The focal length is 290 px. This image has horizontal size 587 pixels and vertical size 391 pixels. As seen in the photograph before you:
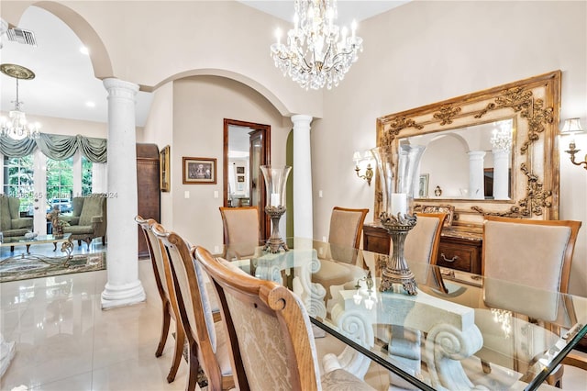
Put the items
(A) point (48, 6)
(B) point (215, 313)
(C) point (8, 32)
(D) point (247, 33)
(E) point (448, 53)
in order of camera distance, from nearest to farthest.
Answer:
(B) point (215, 313)
(C) point (8, 32)
(A) point (48, 6)
(E) point (448, 53)
(D) point (247, 33)

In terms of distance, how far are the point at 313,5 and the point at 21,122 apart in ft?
17.7

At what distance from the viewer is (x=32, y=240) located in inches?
176

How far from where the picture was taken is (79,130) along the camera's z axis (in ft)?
23.0

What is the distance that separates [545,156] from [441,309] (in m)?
1.97

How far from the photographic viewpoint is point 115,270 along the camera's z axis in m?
2.85

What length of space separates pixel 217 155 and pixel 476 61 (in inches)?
134

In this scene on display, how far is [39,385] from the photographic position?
1700 millimetres

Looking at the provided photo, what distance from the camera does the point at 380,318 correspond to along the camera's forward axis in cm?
117

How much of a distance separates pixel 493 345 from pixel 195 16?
12.7 ft

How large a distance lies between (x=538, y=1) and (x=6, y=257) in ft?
25.1

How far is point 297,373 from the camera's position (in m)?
0.54

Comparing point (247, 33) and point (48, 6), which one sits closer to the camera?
point (48, 6)

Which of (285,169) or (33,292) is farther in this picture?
(33,292)

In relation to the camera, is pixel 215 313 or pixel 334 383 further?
pixel 215 313

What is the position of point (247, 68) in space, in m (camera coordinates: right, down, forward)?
(-0.58, -1.60, 3.68)

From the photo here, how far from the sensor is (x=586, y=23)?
2168 mm

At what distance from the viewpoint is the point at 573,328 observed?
107cm

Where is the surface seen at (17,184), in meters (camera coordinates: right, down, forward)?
(-6.08, -0.25, 6.44)

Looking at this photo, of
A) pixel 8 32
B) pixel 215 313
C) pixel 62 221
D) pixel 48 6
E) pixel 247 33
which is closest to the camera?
pixel 215 313

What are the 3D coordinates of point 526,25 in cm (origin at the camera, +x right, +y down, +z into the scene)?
(198, -145, 248)

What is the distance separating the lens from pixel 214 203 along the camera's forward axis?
173 inches

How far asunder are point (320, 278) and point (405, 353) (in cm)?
81
